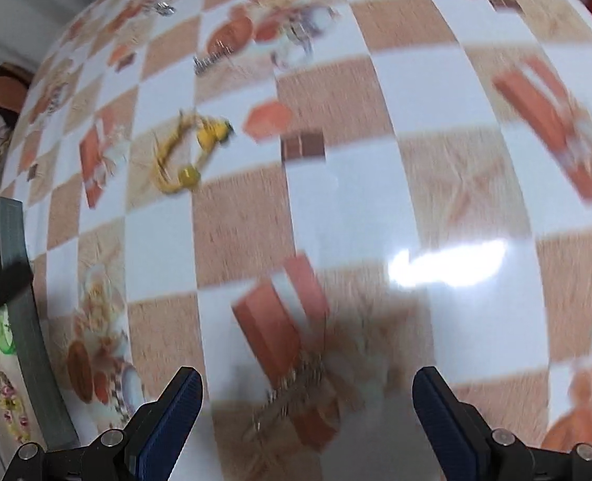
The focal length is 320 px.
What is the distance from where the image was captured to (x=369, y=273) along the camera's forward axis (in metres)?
0.158

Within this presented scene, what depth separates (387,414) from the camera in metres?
0.139

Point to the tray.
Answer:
[20, 328]

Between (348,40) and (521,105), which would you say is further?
(348,40)

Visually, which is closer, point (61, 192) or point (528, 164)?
point (528, 164)

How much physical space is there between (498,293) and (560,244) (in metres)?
0.047

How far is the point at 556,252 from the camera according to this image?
0.420 ft

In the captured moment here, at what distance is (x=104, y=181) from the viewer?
238 mm

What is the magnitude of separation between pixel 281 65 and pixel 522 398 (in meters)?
0.249

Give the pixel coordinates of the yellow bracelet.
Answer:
(185,153)

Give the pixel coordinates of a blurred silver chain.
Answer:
(287, 396)

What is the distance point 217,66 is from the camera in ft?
0.730

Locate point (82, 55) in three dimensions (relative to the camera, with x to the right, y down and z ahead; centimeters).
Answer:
(-29.9, -27.6, 33.0)

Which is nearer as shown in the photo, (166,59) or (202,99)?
(202,99)

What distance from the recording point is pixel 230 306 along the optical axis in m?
0.178

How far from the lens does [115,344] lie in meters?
0.202

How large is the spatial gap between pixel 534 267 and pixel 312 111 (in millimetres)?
153

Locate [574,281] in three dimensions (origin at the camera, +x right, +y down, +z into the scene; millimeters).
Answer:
(145, 15, 121)

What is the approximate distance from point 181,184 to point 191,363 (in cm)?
11.6

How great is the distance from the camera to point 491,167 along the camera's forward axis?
0.485 ft
